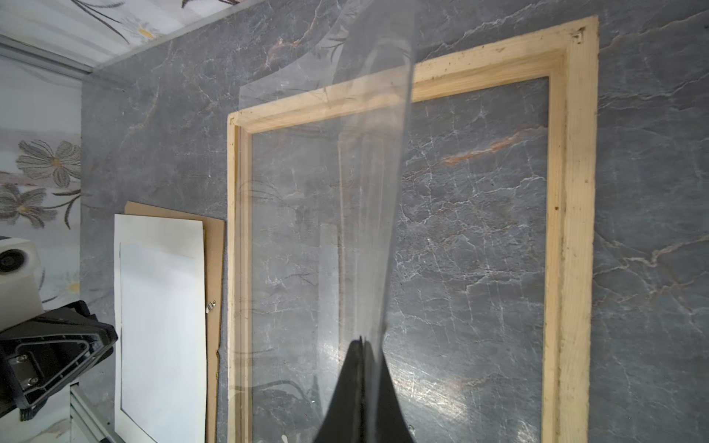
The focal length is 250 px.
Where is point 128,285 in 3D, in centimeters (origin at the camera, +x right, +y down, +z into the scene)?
(-43.9, 12.8, 46.5)

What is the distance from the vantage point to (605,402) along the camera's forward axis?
156 mm

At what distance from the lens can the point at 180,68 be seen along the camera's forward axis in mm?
381

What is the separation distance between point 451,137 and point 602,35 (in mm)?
103

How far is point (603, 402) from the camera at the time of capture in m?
0.157

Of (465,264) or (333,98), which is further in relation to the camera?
(333,98)

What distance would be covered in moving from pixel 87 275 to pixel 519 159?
862mm

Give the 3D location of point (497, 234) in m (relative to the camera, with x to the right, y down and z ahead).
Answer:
(0.098, 0.015, 0.184)

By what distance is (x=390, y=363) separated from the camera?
0.224 meters

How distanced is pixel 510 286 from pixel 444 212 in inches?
2.66

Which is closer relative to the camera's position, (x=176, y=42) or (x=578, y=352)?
(x=578, y=352)

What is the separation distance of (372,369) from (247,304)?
28.4cm

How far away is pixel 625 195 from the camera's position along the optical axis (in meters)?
0.151

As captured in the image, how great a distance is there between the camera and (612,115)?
0.154 meters

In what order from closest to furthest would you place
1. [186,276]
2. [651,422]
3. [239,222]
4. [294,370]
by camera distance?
[651,422], [294,370], [239,222], [186,276]

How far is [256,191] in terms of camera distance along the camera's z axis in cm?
30.2

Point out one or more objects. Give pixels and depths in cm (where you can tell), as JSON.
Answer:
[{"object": "brown hardboard backing panel", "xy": [215, 250], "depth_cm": 34.0}, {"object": "clear plastic sheet", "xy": [368, 192]}]

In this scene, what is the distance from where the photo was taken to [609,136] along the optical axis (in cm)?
15.4
